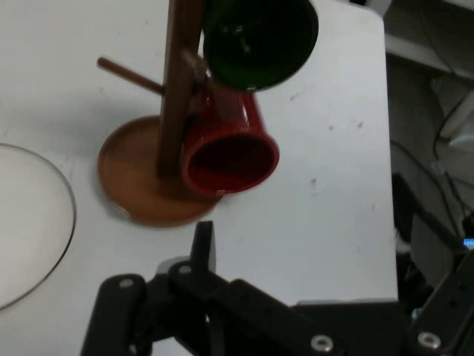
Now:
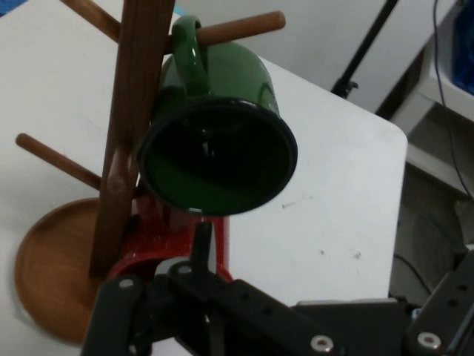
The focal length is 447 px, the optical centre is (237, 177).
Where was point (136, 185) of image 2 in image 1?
[192, 84]
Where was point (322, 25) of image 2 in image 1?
out of view
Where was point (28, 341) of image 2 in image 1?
[126, 230]
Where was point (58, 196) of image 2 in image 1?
[108, 122]
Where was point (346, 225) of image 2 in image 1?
[346, 103]
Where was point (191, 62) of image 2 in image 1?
out of view
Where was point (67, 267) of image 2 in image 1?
[138, 172]
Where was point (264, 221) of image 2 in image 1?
[278, 112]
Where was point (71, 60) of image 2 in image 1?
[76, 5]
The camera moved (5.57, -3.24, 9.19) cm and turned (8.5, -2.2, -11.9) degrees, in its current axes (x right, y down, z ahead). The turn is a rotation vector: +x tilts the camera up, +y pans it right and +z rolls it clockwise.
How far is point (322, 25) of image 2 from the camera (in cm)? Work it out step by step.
Match in image 1: out of view, so can't triangulate
Depth by eye ≈ 108.5 cm
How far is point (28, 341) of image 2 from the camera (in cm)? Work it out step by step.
Match in image 1: (126, 230)
Lens distortion: small
Corrected for the turn = (126, 230) rotated by (-8.5, 2.2, 11.9) degrees = (126, 275)
Disparity in x = 126 - 28 = 98 px
Pixels from centre = 126 - 237 = -111 px
Depth = (focal length * move right - pixels from centre * move ahead) / disparity = (447 * 5.57 - (-111) * 9.19) / 98 = (2489.79 - (-1020.09)) / 98 = 3509.88 / 98 = 35.8 cm
